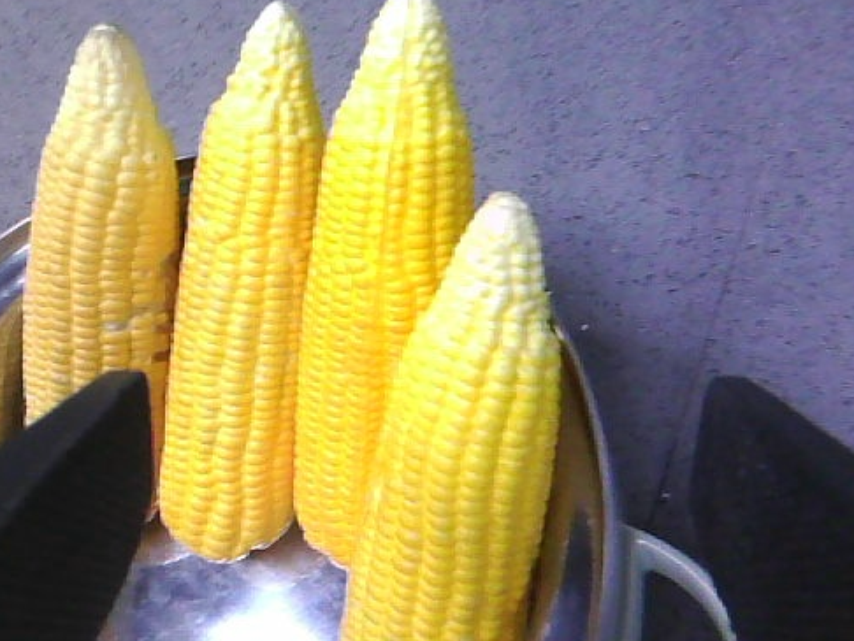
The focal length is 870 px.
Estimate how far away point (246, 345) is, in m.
0.264
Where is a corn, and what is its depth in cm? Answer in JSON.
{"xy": [231, 388], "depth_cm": 26.7}
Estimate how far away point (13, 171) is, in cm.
50.4
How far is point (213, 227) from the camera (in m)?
0.257
